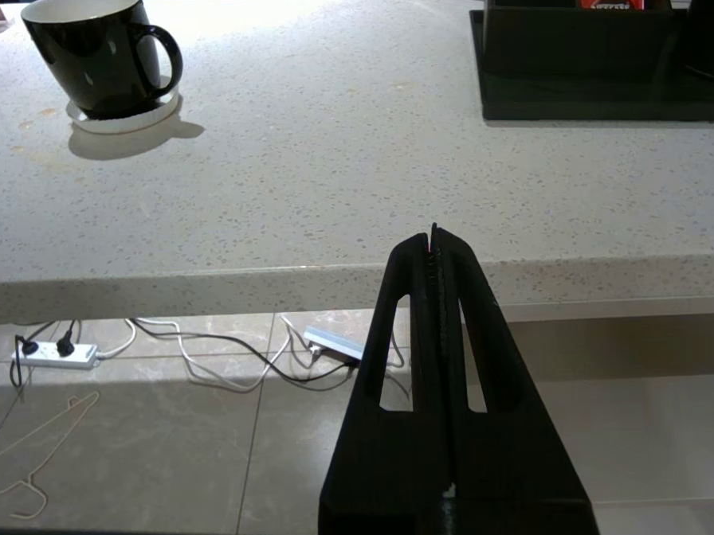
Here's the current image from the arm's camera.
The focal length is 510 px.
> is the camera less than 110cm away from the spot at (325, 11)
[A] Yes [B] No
[A]
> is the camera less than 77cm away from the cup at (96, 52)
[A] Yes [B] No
[A]
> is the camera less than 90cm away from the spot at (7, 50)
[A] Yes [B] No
[A]
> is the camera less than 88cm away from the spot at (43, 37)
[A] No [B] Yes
[B]
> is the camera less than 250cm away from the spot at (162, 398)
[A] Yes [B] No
[A]
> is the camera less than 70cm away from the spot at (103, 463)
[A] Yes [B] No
[B]
